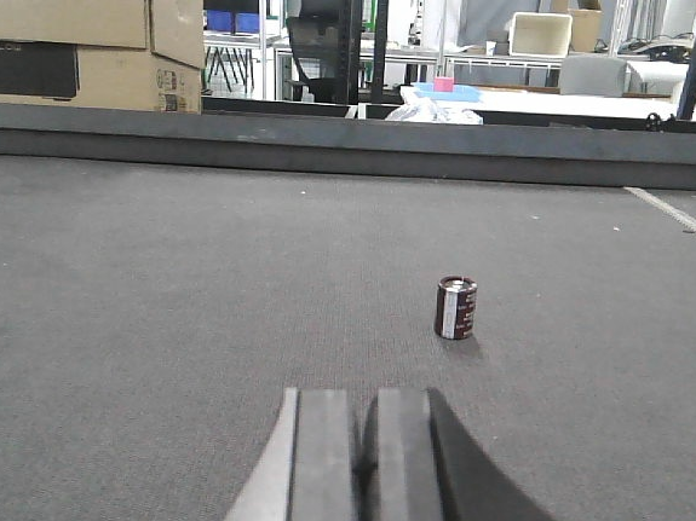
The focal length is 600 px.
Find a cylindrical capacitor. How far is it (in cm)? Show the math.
Pixel: (456, 290)
Edge pixels: (452, 339), (458, 277)
Apparent size = sqrt((458 - 452)**2 + (339 - 277)**2) = 62 px
Actual size ~ 4.8 cm
Distance = focal length * actual size / apparent size = 600 * 4.8 / 62 = 46.5 cm
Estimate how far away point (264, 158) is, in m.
0.916
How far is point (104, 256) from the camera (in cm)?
58.5
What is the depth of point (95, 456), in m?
0.331
